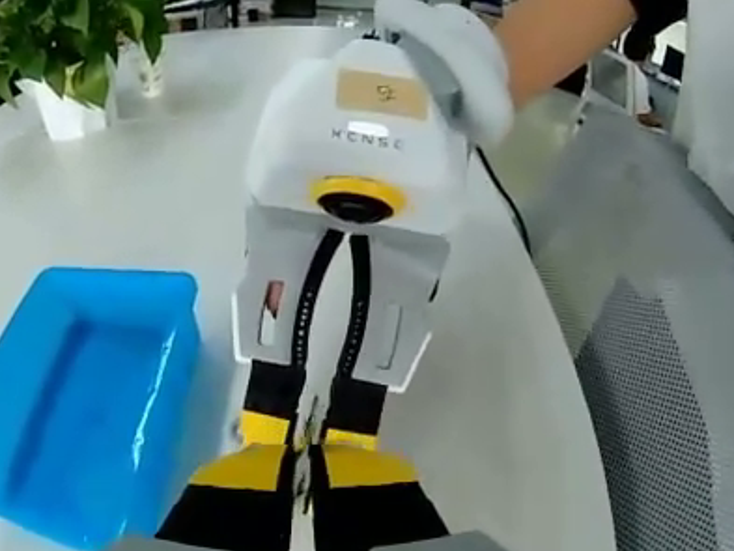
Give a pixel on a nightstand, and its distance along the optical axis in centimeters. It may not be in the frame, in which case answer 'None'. None
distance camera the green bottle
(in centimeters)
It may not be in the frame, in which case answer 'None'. None
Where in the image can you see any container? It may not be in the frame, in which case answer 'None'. (79, 395)
